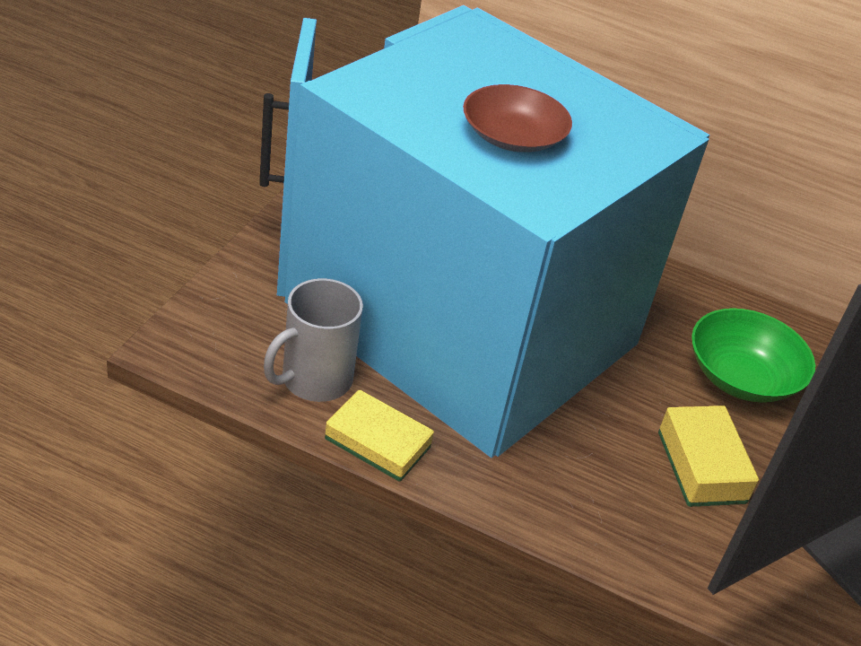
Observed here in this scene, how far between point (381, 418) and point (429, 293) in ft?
0.46

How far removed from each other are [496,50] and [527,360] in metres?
0.35

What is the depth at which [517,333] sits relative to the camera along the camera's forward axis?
1.12m

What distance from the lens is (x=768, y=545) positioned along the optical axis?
3.434 ft

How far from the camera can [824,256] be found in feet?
5.66

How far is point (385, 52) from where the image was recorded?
48.98 inches

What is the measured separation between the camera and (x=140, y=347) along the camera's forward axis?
128.5cm

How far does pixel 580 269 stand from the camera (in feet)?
3.71

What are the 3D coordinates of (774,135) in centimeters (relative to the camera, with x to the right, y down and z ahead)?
(47.4, -25.9, 164.8)

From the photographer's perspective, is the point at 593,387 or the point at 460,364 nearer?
the point at 460,364

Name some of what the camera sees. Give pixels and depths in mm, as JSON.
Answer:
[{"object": "mug", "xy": [318, 348], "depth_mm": 1210}, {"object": "bowl", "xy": [752, 354], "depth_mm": 1404}]

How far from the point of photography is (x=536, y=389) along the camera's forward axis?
3.999 ft

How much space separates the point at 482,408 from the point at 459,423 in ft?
0.15

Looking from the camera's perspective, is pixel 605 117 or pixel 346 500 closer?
pixel 605 117

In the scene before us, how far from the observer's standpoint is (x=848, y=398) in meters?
0.93

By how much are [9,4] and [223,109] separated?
26.58 inches

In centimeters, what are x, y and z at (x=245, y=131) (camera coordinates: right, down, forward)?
(-41.7, -43.1, 269.1)

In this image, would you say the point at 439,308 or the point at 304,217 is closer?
the point at 439,308
